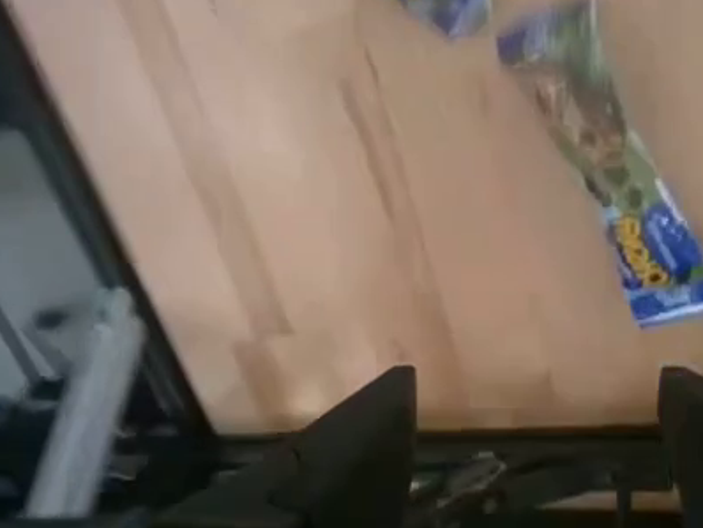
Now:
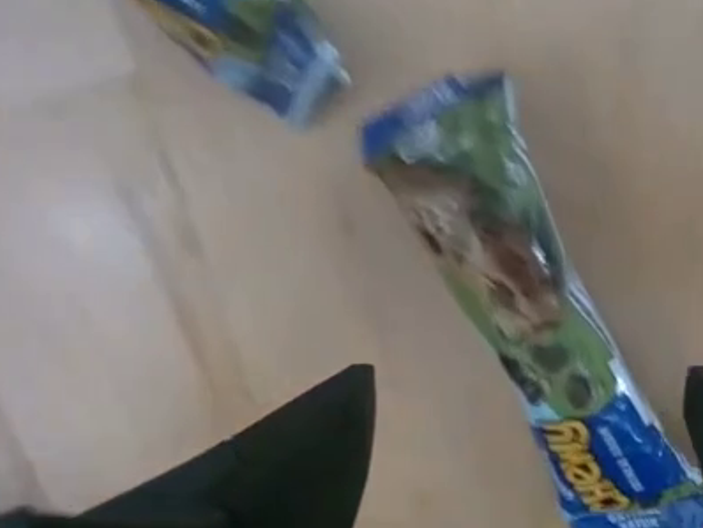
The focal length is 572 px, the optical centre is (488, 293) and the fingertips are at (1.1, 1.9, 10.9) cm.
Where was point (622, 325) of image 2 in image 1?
[666, 162]
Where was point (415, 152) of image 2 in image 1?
[533, 50]
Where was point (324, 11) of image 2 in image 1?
out of view
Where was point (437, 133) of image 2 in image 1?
[547, 37]
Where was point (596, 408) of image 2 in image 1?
[645, 209]
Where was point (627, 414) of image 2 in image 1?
[666, 215]
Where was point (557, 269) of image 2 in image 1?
[620, 119]
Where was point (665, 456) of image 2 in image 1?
[690, 244]
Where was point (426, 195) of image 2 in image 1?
[540, 75]
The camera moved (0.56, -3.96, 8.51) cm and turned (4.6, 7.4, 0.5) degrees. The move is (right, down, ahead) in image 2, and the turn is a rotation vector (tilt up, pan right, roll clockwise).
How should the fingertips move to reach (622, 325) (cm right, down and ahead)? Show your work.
Same point in image 1: (666, 162)
Lens distortion: small
Corrected for the turn = (666, 162) rotated by (-4.6, -7.4, -0.5) degrees = (585, 212)
Shift in y = 212 - 325 = -113 px
Pixels from centre = 212 - 293 = -81 px
Depth = (focal length × move down - pixels from centre × move ahead) / shift = (572 × (-3.96) - (-81) × 8.51) / (-113) = (-2265.12 - (-689.31)) / (-113) = -1575.81 / (-113) = 13.9 cm
Right of the camera = (x - centre x) × depth / focal length = (622 - 488) × 13.9 / 572 = 3.3 cm
Down from the camera = (y - centre y) × depth / focal length = (325 - 293) × 13.9 / 572 = 0.8 cm
Offset = (right, down, depth) - fingertips = (3.3, 0.8, 13.9) - (1.1, 1.9, 10.9) = (2.2, -1.1, 3.0) cm
Would the fingertips close on that exact spot? no
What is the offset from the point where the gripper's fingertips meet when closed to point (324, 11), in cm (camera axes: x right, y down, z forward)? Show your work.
Same point in image 1: out of view, so can't triangulate
Depth by eye ≈ 13.2 cm
Right of the camera = (x - centre x) × depth / focal length = (324 - 488) × 13.2 / 572 = -3.8 cm
Down from the camera = (y - centre y) × depth / focal length = (11 - 293) × 13.2 / 572 = -6.5 cm
Offset = (right, down, depth) - fingertips = (-3.8, -6.5, 13.2) - (1.1, 1.9, 10.9) = (-4.9, -8.4, 2.3) cm
Would the fingertips close on that exact spot? no
